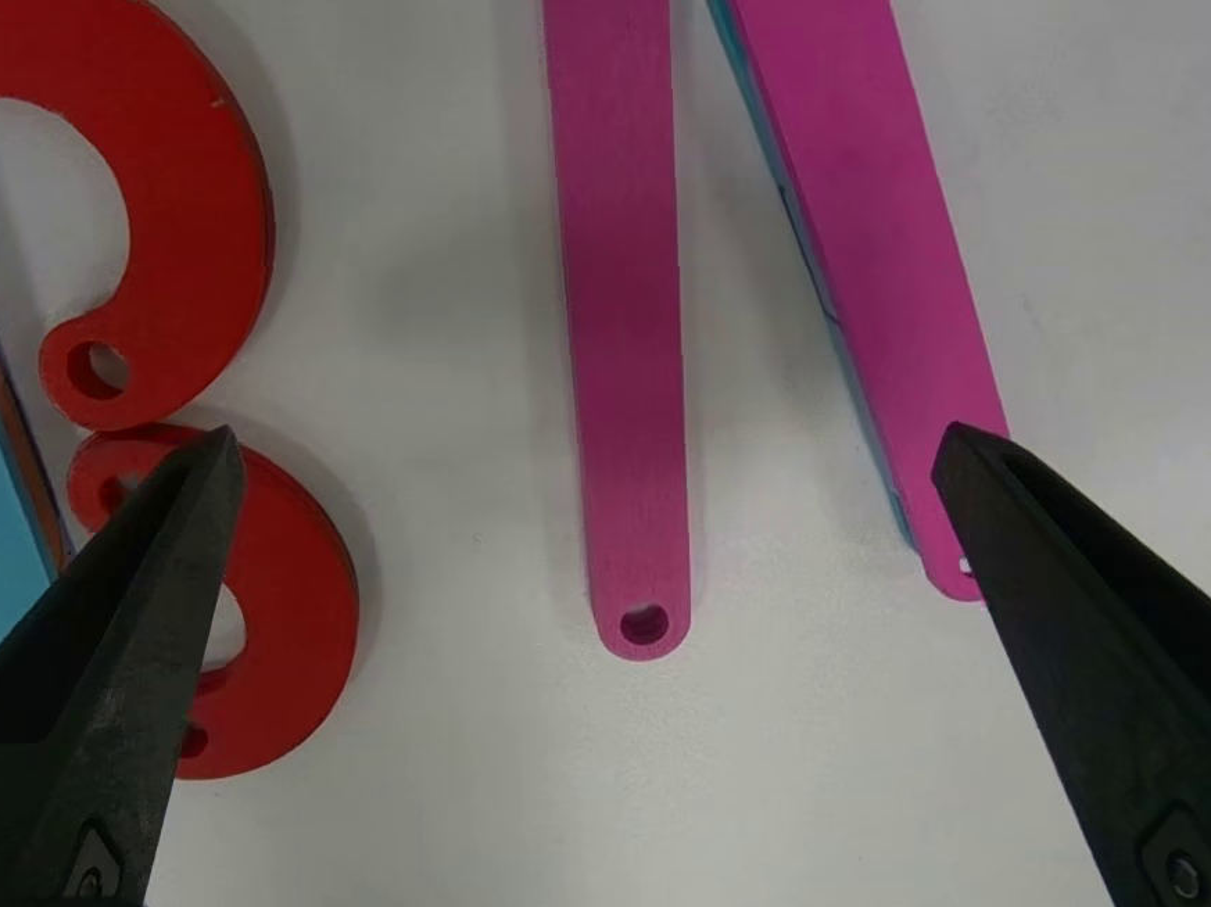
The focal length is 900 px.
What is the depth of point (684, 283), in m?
0.151
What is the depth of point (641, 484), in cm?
15.8
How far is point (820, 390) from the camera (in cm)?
15.9
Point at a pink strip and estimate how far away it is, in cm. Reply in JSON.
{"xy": [627, 321], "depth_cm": 14.7}
